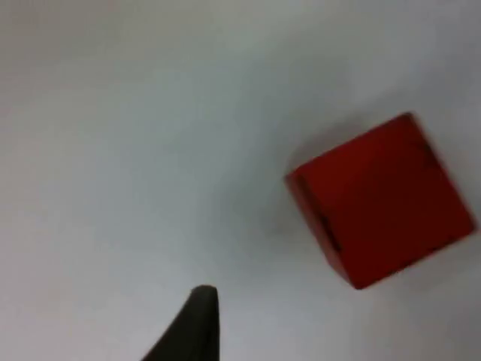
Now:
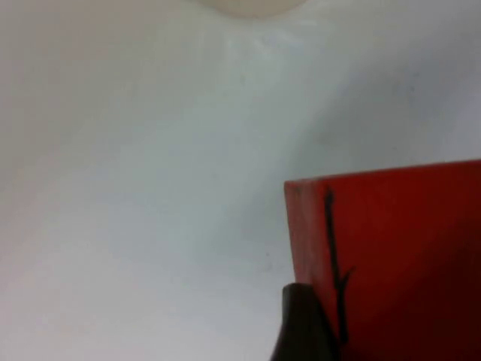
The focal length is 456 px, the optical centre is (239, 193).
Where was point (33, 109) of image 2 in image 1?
out of view
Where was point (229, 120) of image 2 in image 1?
[217, 69]
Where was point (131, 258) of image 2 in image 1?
[110, 232]
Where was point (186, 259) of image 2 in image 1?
[172, 231]
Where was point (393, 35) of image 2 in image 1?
out of view
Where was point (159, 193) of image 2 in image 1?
[139, 157]
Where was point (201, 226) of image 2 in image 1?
[188, 194]
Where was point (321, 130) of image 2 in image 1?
[324, 77]
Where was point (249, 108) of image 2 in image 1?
[240, 54]
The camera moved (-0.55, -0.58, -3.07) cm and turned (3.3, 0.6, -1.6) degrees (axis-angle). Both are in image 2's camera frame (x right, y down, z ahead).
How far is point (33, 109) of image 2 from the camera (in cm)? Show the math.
In image 1: out of view, so can't triangulate
Estimated depth ≈ 24.3 cm
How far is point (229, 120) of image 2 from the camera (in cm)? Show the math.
In image 1: (217, 69)
Lens distortion: small
Without the rotation = (217, 69) rotated by (-3.3, -0.6, 1.6) degrees = (216, 96)
Parallax in y = 96 - 120 = -24 px
Pixels from centre = 96 - 193 = -97 px
Depth = (focal length * move down - pixels from centre * move ahead) / parallax = (456 * (-0.58) - (-97) * (-3.07)) / (-24) = (-264.48 - 297.79) / (-24) = -562.27 / (-24) = 23.4 cm
